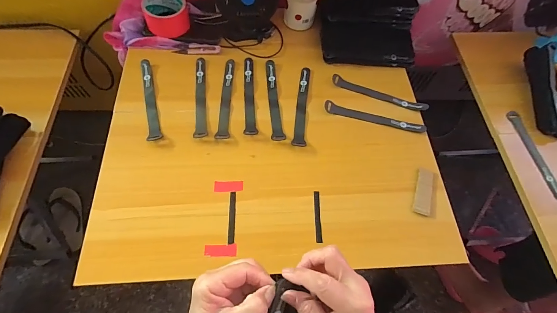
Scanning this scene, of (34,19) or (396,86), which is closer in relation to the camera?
(396,86)

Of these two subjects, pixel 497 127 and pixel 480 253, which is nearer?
pixel 497 127

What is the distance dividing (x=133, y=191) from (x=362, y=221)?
38.9 centimetres

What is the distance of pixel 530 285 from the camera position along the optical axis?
706 millimetres

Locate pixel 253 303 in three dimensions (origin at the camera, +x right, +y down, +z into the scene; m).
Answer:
(-0.023, 0.136, 0.263)

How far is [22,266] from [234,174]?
917mm

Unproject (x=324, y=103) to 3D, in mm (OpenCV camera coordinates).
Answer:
(90, -104, 557)

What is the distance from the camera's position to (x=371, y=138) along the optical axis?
1.730 ft

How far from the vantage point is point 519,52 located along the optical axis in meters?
0.657

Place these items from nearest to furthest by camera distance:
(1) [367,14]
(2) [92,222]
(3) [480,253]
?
1. (2) [92,222]
2. (1) [367,14]
3. (3) [480,253]

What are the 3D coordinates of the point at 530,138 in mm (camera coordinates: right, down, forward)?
(528, -39, 596)

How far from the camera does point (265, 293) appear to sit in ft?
0.918

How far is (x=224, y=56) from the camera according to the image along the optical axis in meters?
0.606

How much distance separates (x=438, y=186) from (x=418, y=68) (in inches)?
27.94

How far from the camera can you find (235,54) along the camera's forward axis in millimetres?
608

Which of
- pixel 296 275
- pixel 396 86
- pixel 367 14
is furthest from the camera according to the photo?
pixel 367 14

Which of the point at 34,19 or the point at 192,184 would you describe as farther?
the point at 34,19

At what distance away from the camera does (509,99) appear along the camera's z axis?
629mm

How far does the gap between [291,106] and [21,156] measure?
0.516 meters

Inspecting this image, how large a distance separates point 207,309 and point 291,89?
1.419ft

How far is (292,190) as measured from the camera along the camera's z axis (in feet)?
1.641

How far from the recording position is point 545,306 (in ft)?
2.723

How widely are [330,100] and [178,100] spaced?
0.299 metres
